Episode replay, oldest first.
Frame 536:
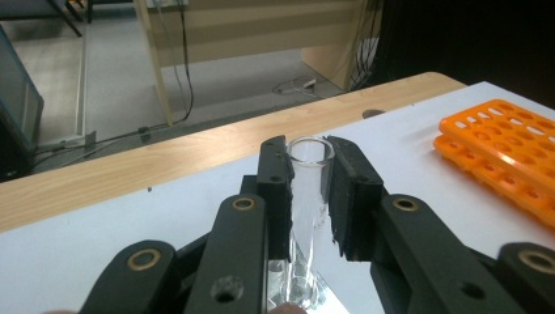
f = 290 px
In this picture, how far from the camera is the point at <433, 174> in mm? 327
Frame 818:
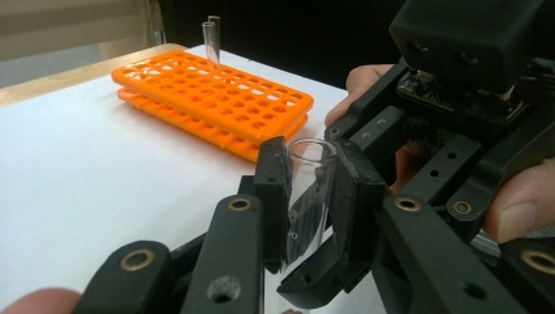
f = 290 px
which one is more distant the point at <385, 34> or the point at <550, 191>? point at <385, 34>
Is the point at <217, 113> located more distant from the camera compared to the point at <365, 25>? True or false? false
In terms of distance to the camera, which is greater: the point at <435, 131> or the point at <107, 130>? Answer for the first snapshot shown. point at <107, 130>
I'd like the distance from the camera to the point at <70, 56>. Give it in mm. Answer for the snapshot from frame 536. 2291
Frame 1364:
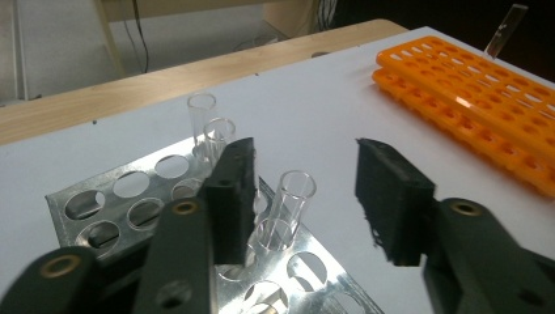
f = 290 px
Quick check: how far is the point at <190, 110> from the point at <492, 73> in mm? 365
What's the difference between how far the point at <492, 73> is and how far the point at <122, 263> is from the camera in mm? 271
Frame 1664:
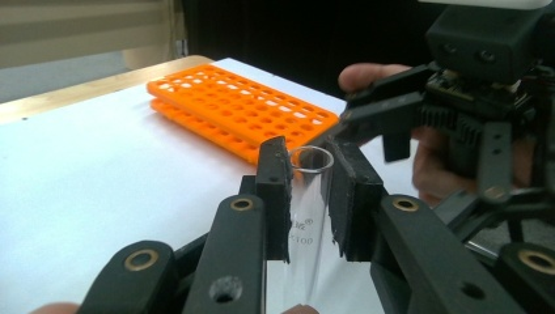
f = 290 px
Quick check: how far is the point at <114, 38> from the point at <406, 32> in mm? 1437
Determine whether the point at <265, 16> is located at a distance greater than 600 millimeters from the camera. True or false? true
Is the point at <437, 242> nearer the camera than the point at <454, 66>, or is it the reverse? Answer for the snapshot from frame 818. point at <437, 242>
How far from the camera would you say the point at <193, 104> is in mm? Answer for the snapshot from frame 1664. 354
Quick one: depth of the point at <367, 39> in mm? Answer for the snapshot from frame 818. 987
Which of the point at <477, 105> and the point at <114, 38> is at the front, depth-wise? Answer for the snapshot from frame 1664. point at <477, 105>
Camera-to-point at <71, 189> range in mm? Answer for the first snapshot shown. 314
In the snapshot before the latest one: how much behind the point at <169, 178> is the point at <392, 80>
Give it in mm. 199
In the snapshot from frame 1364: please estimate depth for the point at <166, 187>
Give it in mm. 155
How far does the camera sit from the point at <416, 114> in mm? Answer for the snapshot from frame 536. 425
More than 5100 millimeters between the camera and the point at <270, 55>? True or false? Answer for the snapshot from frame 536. false
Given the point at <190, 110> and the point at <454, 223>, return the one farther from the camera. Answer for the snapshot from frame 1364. point at <190, 110>
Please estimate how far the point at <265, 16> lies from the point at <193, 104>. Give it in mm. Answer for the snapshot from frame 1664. 1051
